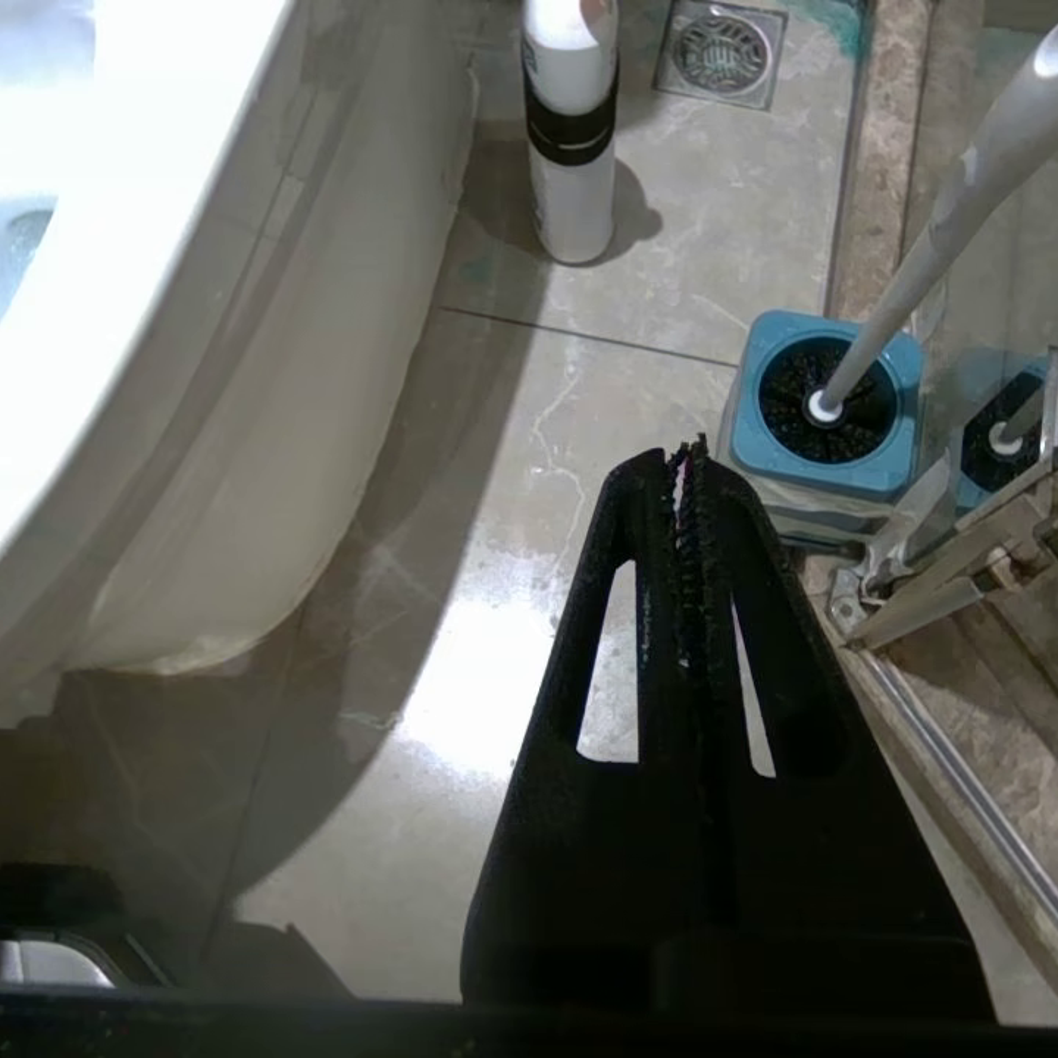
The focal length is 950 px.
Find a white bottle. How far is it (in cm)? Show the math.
Pixel: (572, 193)
Edge pixels: (527, 130), (613, 132)
Size in pixels = sqrt((613 - 527)^2 + (132 - 130)^2) = 86 px
True size: about 5.5 cm
Distance from the camera = focal length * true size / size in pixels = 950 * 5.5 / 86 = 60.8 cm
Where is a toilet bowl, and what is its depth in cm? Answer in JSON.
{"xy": [18, 398], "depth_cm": 29.0}
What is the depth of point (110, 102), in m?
0.318
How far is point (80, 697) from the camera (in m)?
0.676
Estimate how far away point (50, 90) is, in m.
0.477
